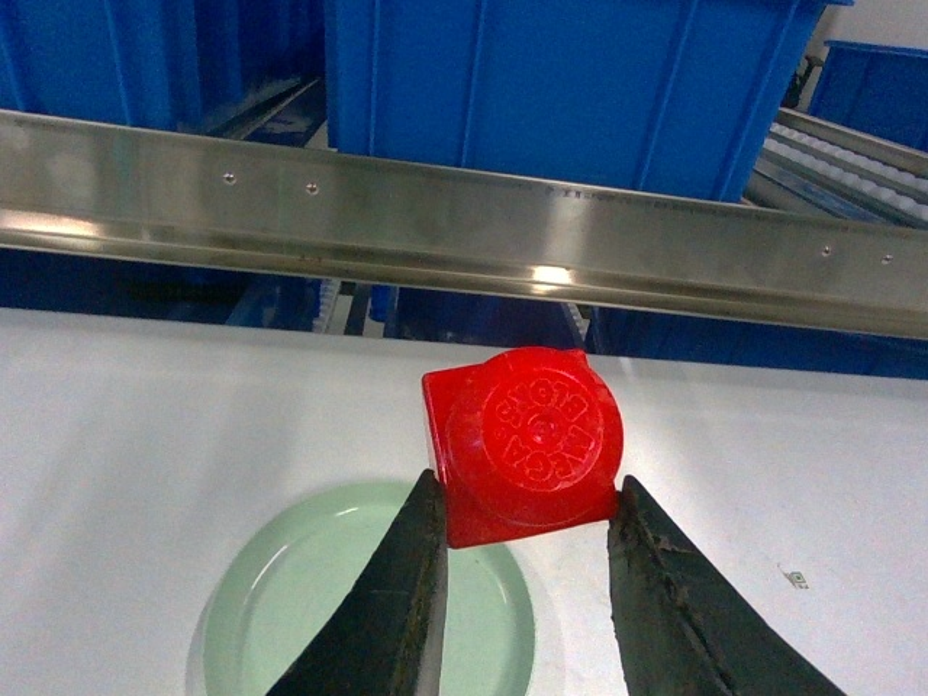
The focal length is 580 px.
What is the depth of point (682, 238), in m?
0.460
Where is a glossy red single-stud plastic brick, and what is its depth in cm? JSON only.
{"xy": [527, 421], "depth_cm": 9.7}
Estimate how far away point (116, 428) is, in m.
0.422
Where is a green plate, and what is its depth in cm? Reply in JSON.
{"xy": [300, 564], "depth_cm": 36.0}
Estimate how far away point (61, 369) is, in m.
0.455
